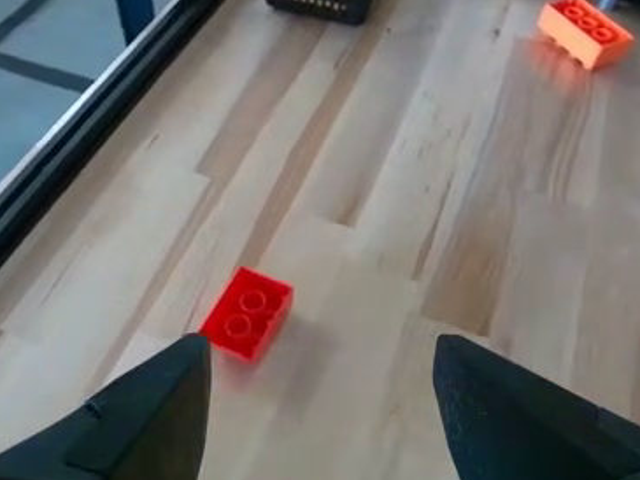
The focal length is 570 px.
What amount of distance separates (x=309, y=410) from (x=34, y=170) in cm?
22.7

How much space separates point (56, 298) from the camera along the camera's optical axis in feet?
1.020

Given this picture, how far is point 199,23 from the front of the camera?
468 millimetres

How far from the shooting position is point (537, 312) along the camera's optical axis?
1.055 ft

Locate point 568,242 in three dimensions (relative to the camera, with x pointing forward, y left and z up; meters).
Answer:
(0.353, -0.150, -0.002)

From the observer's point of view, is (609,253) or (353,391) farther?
(609,253)

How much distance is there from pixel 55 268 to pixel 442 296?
0.225 m

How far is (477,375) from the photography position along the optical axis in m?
0.091

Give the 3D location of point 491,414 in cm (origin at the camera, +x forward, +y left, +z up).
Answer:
(8.7, -2.6, -2.7)

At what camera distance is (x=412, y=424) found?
0.914 ft

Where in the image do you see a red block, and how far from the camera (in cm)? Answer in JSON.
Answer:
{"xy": [246, 314], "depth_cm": 28.9}

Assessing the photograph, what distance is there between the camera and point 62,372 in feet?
0.934

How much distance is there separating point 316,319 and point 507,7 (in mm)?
353

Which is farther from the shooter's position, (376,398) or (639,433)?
(376,398)

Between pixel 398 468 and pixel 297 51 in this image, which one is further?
pixel 297 51

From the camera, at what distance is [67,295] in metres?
0.313

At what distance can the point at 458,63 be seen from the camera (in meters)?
0.457

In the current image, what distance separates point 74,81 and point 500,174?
1779 mm
